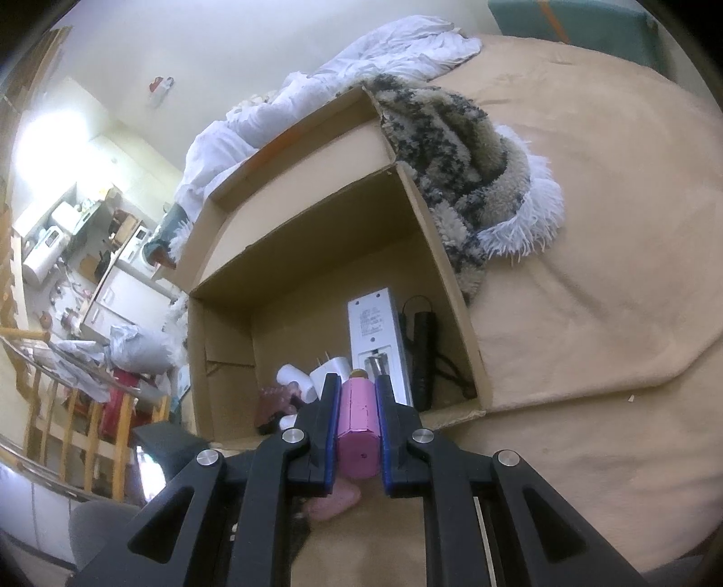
distance from camera to the tan blanket at (587, 316) - 18 cm
point (442, 358) depth estimate - 24 cm
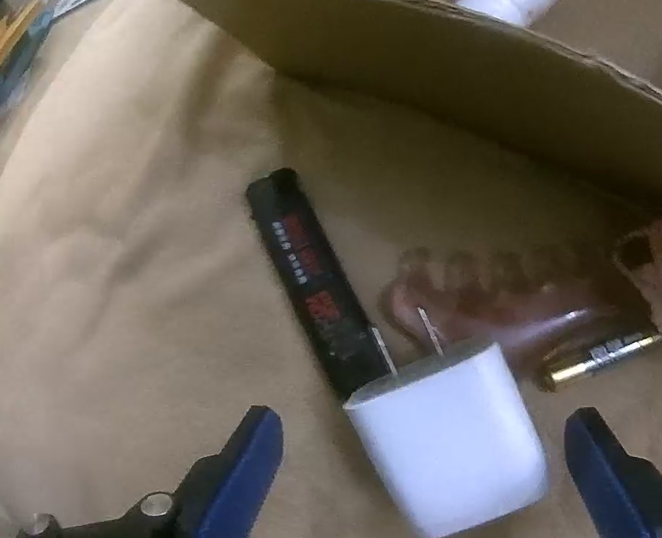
distance from camera to the battery at (605, 360) - 12 cm
the box wall at (576, 96) depth estimate - 7 cm
